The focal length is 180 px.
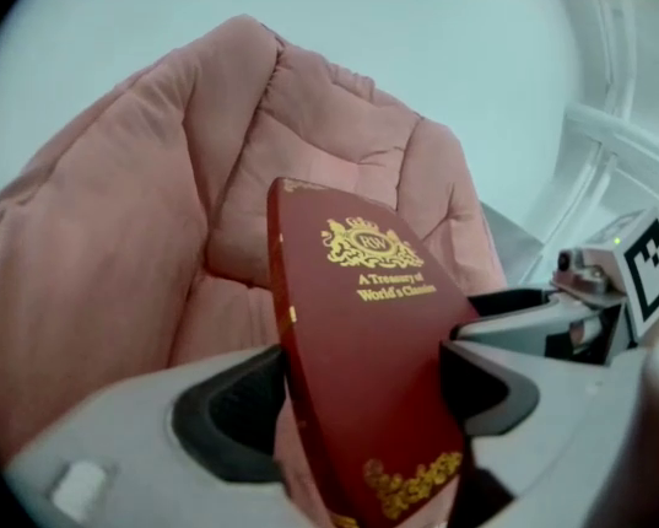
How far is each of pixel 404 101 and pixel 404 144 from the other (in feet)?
1.255

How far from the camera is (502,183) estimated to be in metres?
0.936

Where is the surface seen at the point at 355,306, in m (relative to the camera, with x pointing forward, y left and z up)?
(0.103, -0.014, -0.024)

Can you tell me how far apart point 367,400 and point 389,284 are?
70mm

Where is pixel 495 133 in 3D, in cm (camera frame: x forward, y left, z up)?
(67.2, -94.8, 78.0)

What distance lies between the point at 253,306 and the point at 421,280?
0.281 m

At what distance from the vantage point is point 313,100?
0.314m

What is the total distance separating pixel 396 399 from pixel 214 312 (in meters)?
0.296

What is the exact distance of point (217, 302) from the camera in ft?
0.940

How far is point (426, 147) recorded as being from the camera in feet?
1.284

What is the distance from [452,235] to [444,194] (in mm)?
109

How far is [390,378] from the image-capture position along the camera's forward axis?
0.083m

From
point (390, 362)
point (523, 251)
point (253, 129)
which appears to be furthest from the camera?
point (523, 251)

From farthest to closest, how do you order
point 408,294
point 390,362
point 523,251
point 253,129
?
point 523,251 → point 253,129 → point 408,294 → point 390,362

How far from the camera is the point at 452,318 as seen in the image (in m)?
0.112

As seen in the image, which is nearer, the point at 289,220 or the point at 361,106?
the point at 289,220

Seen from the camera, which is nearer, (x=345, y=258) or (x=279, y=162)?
(x=345, y=258)

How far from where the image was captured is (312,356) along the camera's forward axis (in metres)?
0.081

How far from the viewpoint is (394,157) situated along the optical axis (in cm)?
40.5

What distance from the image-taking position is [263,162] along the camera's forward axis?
30.6 centimetres

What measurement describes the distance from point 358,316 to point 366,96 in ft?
1.686

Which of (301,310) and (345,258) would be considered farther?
(345,258)

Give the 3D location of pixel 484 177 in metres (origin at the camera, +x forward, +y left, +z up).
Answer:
(0.872, -0.987, 0.566)
